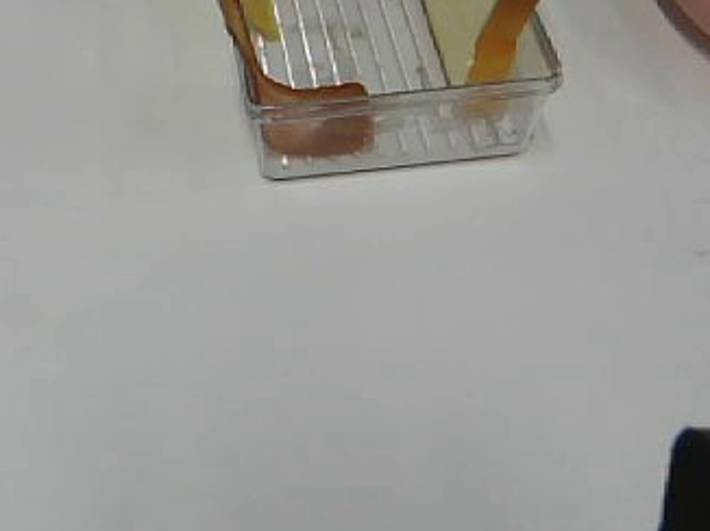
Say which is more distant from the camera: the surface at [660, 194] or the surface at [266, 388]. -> surface at [660, 194]
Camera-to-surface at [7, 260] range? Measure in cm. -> 44.2
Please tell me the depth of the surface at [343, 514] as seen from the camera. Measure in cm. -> 38.2
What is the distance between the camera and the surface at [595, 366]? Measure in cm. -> 42.8
